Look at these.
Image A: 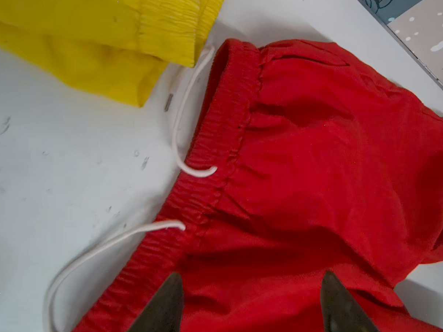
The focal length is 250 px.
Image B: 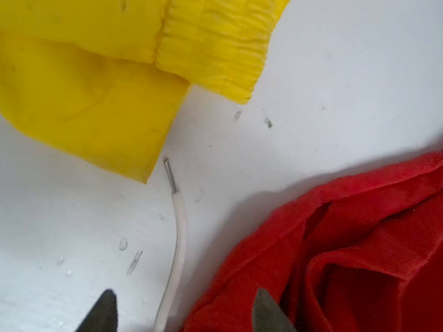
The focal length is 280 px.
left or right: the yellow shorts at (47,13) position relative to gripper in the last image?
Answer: left
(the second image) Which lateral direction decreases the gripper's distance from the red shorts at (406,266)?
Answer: right
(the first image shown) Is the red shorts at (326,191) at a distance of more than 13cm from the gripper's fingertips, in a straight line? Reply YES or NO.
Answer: YES.
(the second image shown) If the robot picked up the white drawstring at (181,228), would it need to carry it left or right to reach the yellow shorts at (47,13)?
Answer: left
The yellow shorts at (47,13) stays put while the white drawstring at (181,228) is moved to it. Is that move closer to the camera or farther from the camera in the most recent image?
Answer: closer
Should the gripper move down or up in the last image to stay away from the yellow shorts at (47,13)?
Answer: down
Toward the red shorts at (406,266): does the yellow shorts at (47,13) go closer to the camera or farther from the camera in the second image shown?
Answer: farther
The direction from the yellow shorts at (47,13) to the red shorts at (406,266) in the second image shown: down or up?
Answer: down
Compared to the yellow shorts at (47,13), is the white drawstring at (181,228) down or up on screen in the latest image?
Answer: down
